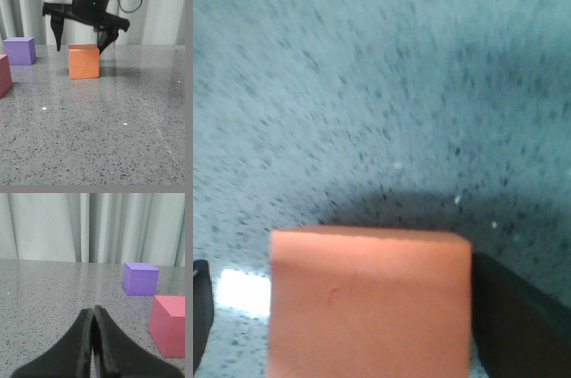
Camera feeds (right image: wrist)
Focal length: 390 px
| left-right and up-down from the gripper's centerline to the orange cube at (369, 303) (metres; use signs: + is left and up) | [-0.006, -0.001] |
| depth reading for the orange cube at (369, 303) (metres) | 0.111 |
